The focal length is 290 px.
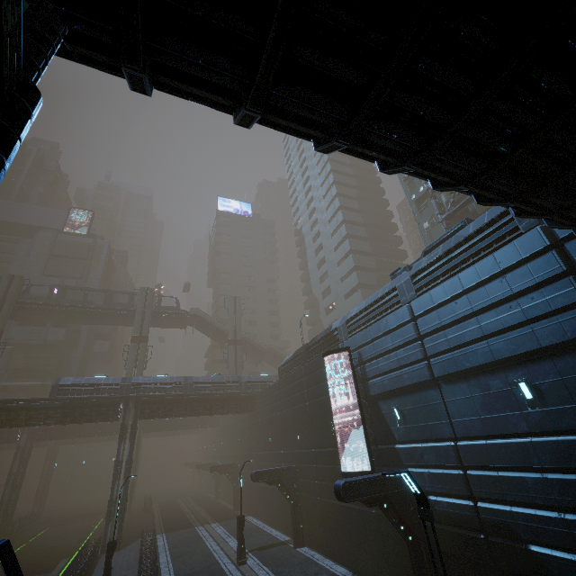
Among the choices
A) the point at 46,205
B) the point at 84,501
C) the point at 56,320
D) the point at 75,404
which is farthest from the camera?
the point at 46,205

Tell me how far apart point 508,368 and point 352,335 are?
931 centimetres

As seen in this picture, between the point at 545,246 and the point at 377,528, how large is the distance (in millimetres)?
14752

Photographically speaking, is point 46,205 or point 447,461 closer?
point 447,461

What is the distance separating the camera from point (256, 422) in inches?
1280

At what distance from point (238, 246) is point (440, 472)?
68761mm

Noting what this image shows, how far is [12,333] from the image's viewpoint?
147 ft

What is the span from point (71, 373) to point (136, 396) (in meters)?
29.2

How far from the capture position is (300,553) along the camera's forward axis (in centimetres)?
1911

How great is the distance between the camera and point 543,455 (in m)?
8.58

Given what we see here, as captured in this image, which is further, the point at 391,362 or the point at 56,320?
the point at 56,320

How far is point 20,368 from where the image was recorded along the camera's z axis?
45969 mm

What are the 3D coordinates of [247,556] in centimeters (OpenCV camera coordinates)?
(-273, 1831, 1962)

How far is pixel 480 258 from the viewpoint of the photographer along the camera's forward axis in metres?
11.4

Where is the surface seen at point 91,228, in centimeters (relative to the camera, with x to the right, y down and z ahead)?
(-4396, -1338, 6438)

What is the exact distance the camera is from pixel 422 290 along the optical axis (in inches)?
541

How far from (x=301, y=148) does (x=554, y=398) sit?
224 feet

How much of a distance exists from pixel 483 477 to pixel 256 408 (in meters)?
26.3

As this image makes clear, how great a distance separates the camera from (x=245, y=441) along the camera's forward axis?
36.2 m

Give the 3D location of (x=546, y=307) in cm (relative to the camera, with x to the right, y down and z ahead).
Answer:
(798, 60, 888)

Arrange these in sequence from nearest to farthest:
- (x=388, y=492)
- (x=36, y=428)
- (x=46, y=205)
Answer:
(x=388, y=492) < (x=36, y=428) < (x=46, y=205)

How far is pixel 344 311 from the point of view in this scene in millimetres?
43781

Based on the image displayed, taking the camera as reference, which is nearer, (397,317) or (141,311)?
(397,317)
